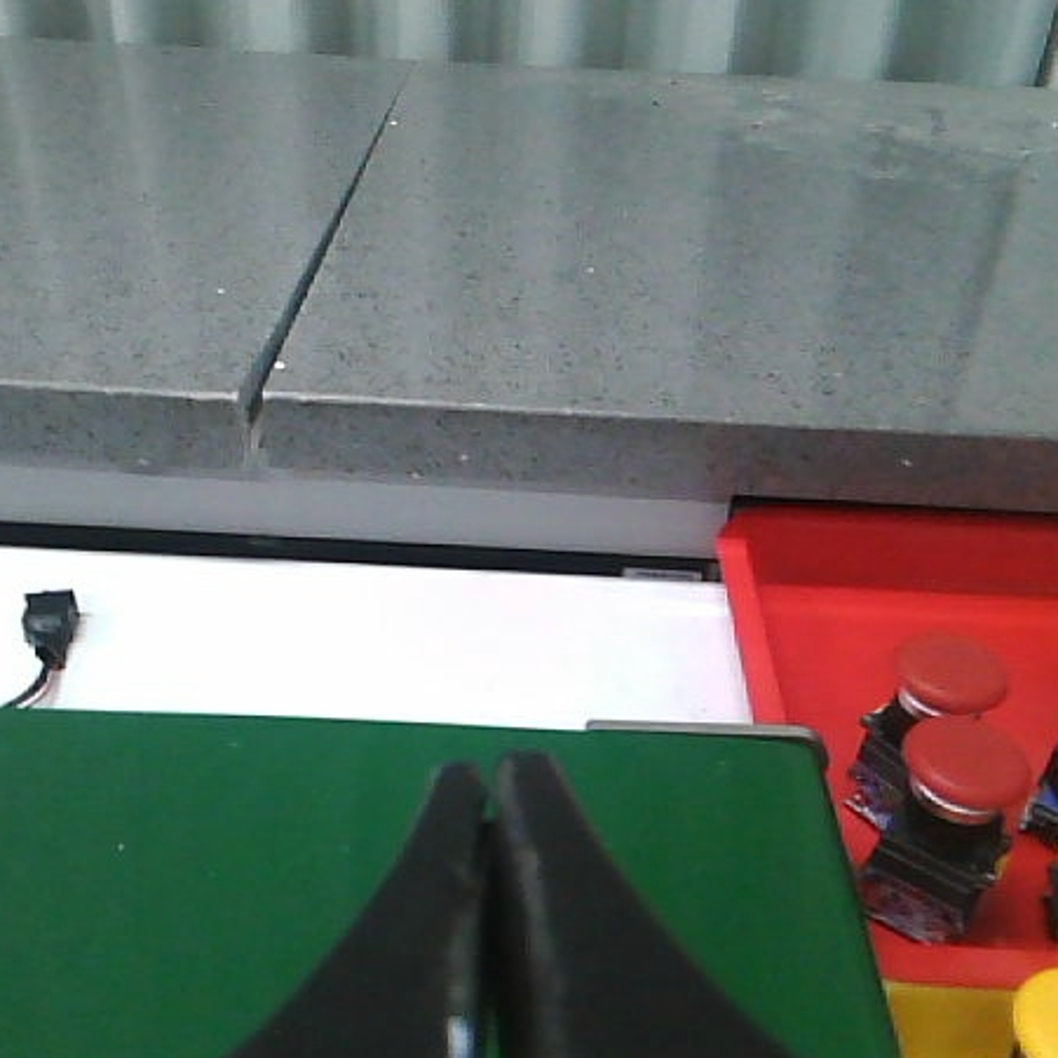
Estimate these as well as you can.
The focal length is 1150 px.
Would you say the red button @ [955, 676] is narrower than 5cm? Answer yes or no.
yes

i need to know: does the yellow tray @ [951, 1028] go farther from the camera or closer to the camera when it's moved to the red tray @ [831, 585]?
farther

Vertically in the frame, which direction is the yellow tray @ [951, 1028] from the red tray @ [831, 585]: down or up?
down

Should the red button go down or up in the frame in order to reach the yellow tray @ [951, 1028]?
down

